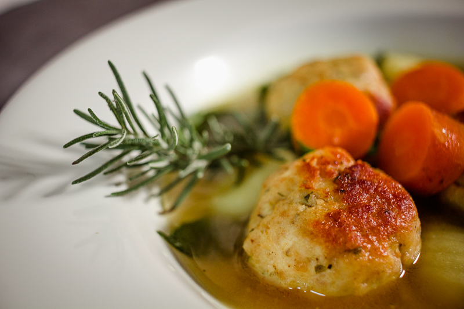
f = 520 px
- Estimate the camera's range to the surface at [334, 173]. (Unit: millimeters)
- Maybe 124 mm.
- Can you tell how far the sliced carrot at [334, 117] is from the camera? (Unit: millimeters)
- The sliced carrot at [334, 117] sits about 148 mm away.
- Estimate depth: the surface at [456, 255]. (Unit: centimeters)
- 12.3 cm from the camera.
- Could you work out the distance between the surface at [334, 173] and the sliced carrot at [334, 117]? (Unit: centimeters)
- About 2.8 cm, straight-line.
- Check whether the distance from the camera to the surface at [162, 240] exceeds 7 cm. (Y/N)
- Y.
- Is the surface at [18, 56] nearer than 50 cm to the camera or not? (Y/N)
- Y.
